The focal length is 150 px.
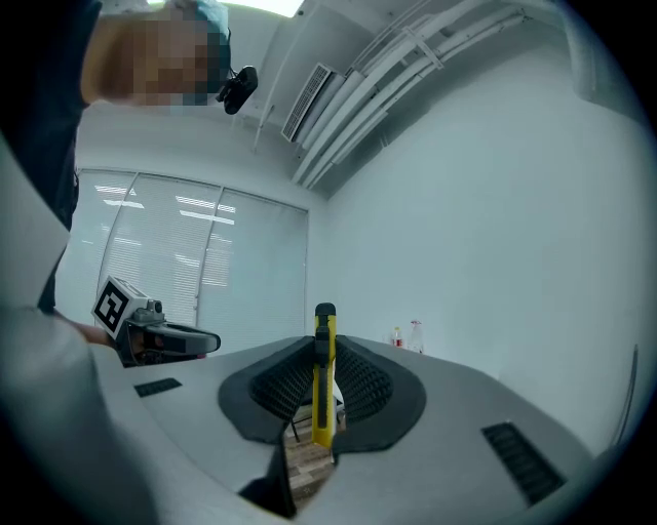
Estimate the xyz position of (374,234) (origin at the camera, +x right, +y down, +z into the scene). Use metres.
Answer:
(0.415, -0.235, 1.376)

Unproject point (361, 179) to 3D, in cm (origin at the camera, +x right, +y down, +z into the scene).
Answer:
(38.1, -92.2, 164.9)

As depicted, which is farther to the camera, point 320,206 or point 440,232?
point 320,206

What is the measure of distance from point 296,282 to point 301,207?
99.4cm

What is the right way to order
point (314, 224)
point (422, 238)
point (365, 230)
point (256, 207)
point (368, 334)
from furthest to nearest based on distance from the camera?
point (314, 224) > point (256, 207) > point (365, 230) > point (368, 334) > point (422, 238)

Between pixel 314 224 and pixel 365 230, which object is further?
pixel 314 224

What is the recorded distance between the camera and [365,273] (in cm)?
138.2

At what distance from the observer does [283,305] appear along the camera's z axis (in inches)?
63.45

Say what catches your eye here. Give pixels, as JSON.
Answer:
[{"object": "yellow utility knife", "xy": [322, 380]}]

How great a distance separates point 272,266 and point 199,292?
786 millimetres

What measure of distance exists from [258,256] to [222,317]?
0.714 meters

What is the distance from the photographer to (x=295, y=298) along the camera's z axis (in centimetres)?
169.4

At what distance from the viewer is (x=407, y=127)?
114.7 centimetres

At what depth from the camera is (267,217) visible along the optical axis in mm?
1748

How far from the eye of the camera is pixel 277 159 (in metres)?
2.006

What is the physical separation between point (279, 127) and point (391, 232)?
2.466 meters

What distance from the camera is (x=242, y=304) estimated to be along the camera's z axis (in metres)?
1.394

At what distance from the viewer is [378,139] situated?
1490 millimetres
